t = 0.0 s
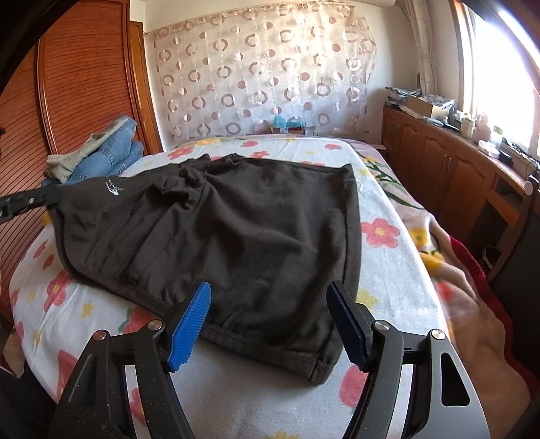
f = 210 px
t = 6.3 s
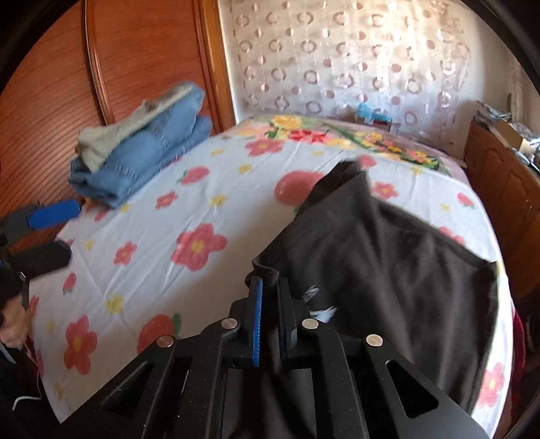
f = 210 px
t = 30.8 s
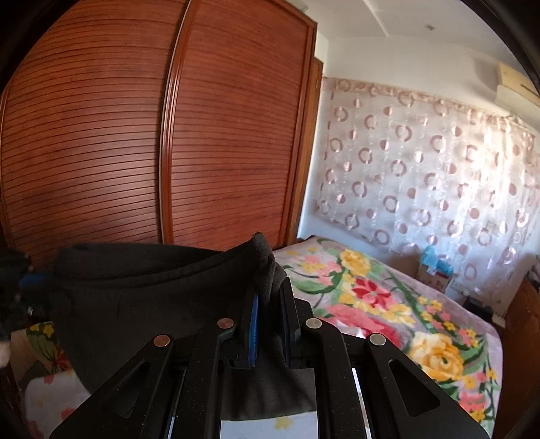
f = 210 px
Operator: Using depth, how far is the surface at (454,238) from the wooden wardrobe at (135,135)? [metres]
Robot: 2.10 meters
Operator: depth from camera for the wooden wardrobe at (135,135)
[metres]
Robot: 0.53 meters
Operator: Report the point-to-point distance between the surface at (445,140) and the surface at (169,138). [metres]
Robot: 1.85 meters
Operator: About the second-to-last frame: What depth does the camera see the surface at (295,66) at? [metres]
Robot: 1.63 meters
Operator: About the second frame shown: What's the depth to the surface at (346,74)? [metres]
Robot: 1.54 meters
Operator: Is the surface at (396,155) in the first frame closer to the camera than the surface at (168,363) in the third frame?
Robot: no
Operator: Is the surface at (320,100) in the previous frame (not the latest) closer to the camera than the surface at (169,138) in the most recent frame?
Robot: no
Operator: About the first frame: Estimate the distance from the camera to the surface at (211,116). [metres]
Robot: 2.04 meters
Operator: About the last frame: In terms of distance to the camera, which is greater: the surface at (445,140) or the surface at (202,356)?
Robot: the surface at (445,140)
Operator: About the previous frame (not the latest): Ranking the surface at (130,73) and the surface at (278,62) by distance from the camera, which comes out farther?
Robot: the surface at (278,62)
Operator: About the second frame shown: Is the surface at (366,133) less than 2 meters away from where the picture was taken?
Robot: yes
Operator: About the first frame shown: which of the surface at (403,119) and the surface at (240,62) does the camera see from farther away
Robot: the surface at (240,62)
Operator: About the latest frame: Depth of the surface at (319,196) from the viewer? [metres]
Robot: 2.19 meters
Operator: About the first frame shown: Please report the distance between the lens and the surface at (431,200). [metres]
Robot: 1.26 meters
